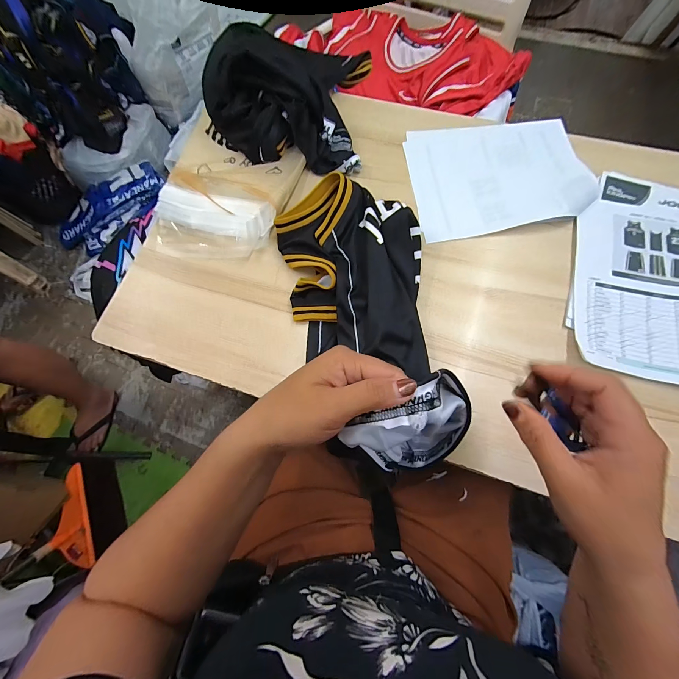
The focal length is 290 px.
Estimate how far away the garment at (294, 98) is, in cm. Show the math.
Edge pixels: (203, 68), (371, 68)
Actual size ≈ 29.9 cm
Size in the image = 371 - 203 = 168 px
Depth = focal length × actual size / size in the image = 290 × 29.9 / 168 = 51.6 cm
